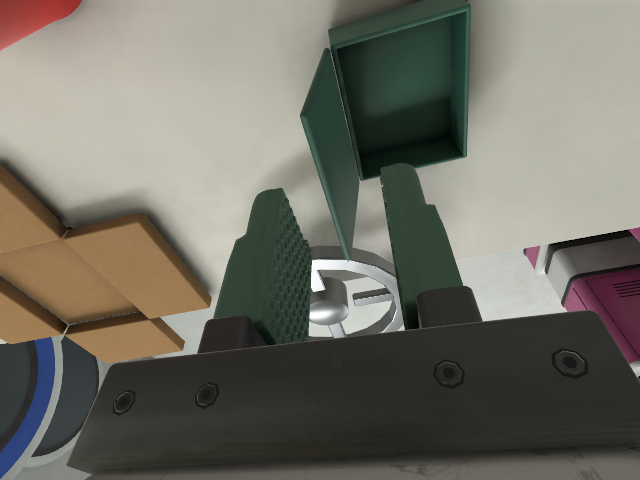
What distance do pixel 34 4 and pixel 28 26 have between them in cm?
1.2

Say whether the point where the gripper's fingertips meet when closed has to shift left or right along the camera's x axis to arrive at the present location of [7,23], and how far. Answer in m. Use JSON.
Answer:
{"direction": "left", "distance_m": 0.146}

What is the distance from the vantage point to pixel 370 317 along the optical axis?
78.72 inches

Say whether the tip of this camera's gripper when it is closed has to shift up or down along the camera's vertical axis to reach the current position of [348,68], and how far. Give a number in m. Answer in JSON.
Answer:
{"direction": "up", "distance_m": 0.111}

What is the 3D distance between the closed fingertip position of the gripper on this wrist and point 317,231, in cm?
23.2

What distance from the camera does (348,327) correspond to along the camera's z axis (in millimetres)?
2066

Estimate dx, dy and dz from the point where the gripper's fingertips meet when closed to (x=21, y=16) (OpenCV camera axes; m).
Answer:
(-0.146, -0.096, 0.037)

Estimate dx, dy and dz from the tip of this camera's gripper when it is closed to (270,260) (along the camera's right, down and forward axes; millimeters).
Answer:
(-21, 13, -33)

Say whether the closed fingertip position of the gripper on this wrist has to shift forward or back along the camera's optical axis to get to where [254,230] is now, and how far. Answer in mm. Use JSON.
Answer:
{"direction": "back", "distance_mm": 23}

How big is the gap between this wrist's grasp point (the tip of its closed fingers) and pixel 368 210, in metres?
0.218

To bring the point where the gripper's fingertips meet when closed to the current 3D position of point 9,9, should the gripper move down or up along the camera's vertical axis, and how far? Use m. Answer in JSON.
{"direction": "up", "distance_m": 0.093}

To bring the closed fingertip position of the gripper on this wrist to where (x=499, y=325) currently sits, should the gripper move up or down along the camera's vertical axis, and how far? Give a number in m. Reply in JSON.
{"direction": "down", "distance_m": 0.022}

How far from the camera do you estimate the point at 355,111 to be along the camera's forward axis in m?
0.272

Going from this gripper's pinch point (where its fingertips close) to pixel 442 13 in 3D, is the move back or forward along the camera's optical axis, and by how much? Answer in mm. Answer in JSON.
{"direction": "forward", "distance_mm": 70}

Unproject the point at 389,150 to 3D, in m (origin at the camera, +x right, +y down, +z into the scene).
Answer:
(0.056, -0.073, 0.293)

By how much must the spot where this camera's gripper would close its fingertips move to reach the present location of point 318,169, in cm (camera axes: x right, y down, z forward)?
(-0.9, -2.7, 4.6)

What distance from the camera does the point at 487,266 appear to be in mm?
1718

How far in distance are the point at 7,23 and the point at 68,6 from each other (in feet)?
0.209

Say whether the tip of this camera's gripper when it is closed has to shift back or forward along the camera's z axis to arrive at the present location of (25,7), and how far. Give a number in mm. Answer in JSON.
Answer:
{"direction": "forward", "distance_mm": 37}
